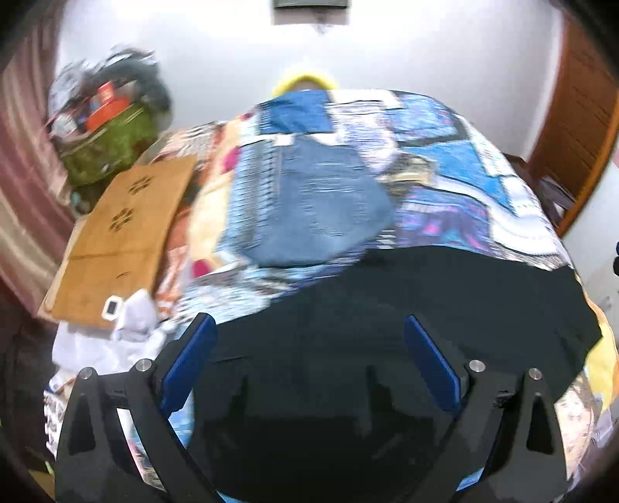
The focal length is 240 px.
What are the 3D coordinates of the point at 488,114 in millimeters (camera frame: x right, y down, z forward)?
(1390, -1053, 1237)

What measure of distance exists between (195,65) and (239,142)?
3.357 ft

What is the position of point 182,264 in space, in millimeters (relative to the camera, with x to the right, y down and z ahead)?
(-246, 29, 407)

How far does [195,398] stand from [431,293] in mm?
258

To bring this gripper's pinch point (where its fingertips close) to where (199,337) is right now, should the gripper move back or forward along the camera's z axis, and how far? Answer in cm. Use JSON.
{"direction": "back", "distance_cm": 4.1}

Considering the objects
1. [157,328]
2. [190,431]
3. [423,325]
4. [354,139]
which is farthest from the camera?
[354,139]

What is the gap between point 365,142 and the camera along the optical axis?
0.548m

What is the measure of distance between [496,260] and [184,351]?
12.39 inches

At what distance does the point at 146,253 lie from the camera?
37.4 centimetres

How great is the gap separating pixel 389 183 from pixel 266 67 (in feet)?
3.811

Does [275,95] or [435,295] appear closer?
[435,295]

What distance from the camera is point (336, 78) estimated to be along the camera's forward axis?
44.57 inches

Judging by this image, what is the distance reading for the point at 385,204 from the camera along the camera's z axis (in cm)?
38.3

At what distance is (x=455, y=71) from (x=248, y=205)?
1638 millimetres

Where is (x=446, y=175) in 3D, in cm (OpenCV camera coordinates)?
(23.8, -13.0, 35.5)

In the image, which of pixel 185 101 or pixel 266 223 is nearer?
pixel 266 223

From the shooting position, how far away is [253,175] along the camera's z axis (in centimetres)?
46.1

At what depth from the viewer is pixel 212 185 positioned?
473 millimetres

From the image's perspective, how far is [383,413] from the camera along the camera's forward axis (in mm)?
139

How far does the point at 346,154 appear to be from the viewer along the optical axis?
49.6 cm

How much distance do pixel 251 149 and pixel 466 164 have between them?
483 mm

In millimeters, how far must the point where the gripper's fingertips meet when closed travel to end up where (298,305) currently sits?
106

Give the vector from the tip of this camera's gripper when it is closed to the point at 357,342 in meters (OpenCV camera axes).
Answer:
(0.041, 0.046, 0.062)

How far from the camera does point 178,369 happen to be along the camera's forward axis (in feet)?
0.223

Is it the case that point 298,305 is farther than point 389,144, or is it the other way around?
point 389,144

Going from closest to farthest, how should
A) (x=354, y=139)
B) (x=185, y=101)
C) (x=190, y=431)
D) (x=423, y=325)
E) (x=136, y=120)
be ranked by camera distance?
(x=423, y=325), (x=190, y=431), (x=354, y=139), (x=136, y=120), (x=185, y=101)

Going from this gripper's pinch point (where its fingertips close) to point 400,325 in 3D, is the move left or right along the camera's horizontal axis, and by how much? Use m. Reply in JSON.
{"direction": "right", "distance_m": 0.079}
